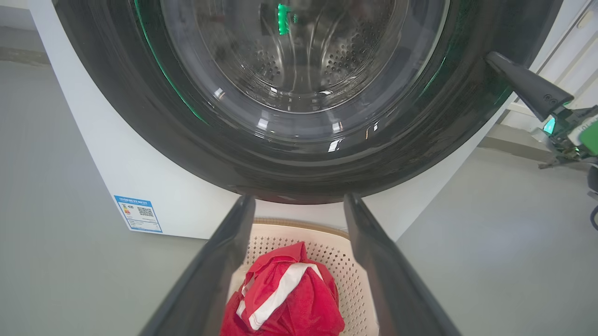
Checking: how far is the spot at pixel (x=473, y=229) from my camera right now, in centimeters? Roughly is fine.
approximately 80 centimeters
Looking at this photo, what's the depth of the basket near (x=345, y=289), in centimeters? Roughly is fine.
approximately 49 centimeters
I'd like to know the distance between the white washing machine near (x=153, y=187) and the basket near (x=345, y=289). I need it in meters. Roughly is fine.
approximately 0.43 meters
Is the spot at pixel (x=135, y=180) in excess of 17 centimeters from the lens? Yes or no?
yes
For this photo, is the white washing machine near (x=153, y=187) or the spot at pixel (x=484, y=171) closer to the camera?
the white washing machine near (x=153, y=187)
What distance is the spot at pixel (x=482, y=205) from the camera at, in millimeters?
approximately 919 millimeters
